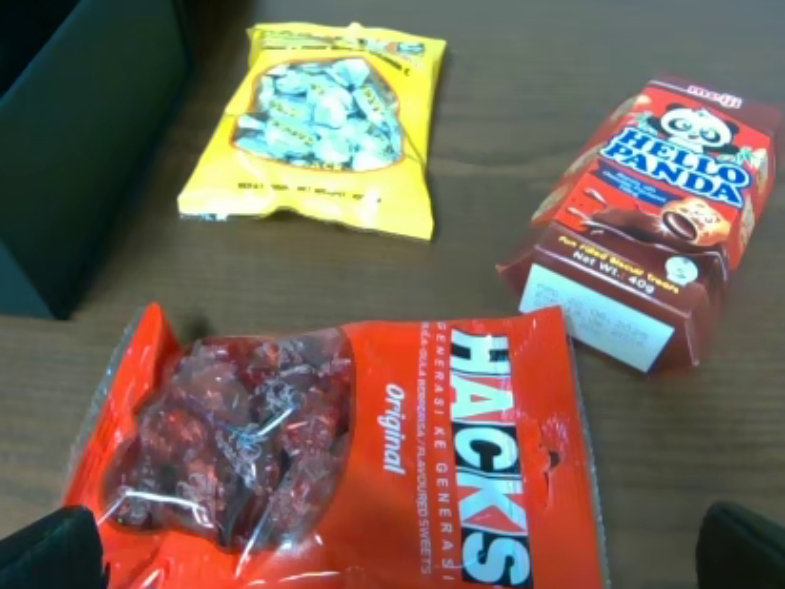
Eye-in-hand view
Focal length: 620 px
Quick check: the Hello Panda pack at (648,214) wider than 5 cm? (yes/no)
yes
From where this photo was taken, how far away is the Hello Panda pack at (648,214), in cm?
Roughly 23.3 cm from the viewpoint.
